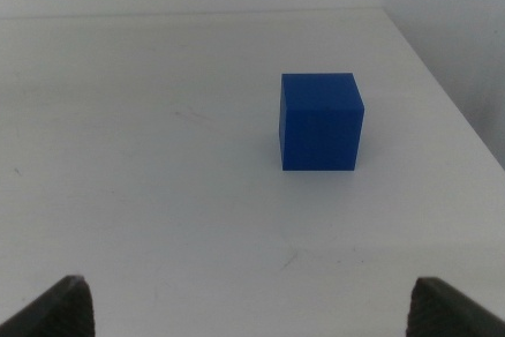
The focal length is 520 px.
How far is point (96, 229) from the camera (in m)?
0.328
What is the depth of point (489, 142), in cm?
62.9
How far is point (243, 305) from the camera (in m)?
0.279
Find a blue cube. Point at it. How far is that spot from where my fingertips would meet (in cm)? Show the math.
Where the fingertips would meet: at (254, 309), depth ≈ 11.9 cm
Blue cube: at (319, 120), depth ≈ 34.5 cm
Forward = object depth − fingertip depth = 34.5 − 11.9 = 22.6 cm
Right of the fingertips ≈ 5.6 cm
Down from the fingertips ≈ -6.5 cm
Total distance = √(forward² + right² + down²) = √(22.6² + 5.6² + (-6.5)²) = 24.2 cm
